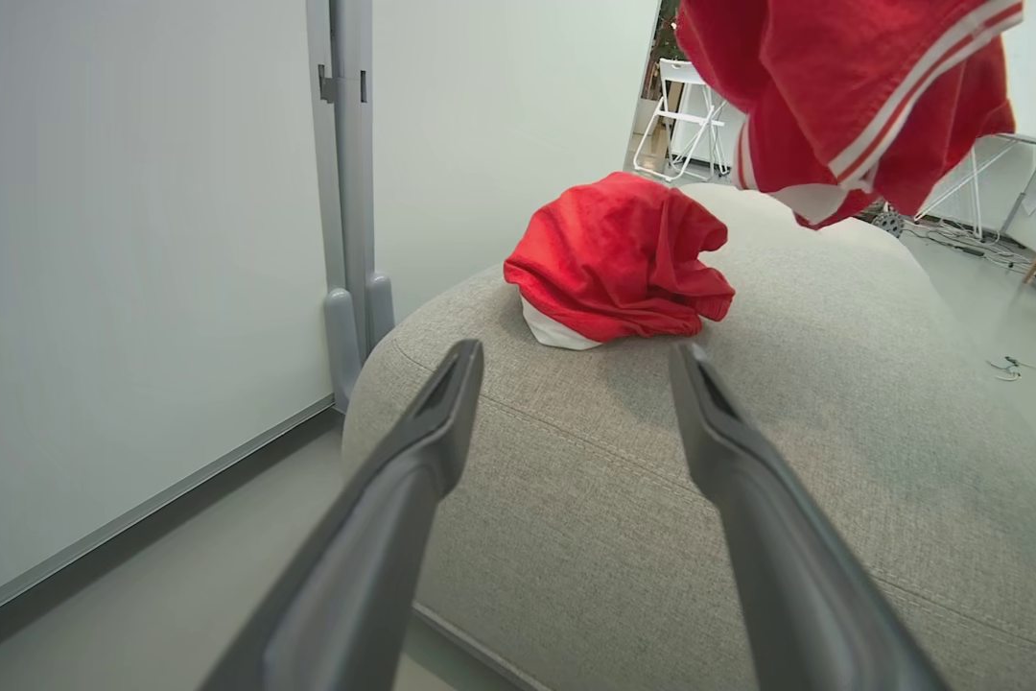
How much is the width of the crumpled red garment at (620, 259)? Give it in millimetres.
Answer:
163
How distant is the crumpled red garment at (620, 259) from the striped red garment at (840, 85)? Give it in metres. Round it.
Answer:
0.15
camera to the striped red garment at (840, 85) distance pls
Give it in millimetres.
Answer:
206
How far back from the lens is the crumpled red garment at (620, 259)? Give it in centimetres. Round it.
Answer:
32
